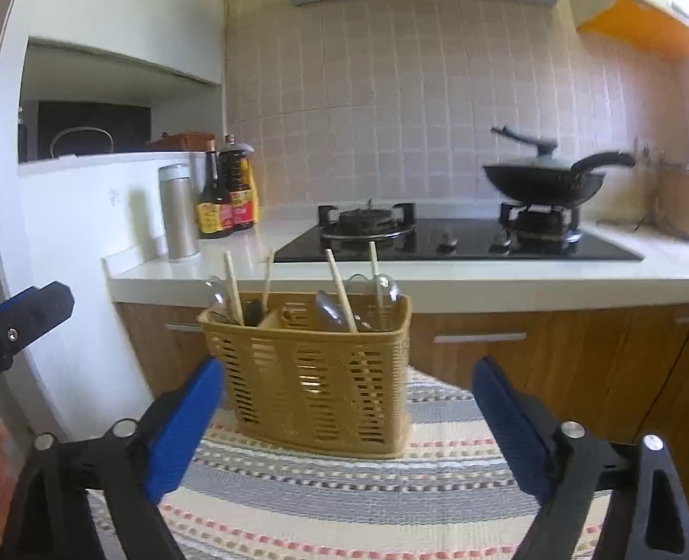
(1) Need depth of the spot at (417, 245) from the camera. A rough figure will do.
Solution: About 589 millimeters.
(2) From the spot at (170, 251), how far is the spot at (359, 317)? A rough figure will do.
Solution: About 502 millimeters.
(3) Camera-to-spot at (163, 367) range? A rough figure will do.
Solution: About 606 millimeters.
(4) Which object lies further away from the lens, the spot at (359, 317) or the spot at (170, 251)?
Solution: The spot at (170, 251).
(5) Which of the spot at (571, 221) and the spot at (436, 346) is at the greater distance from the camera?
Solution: The spot at (571, 221).
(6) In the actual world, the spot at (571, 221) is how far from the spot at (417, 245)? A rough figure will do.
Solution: About 424 millimeters.
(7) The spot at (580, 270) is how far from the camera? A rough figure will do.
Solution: About 416 millimeters.
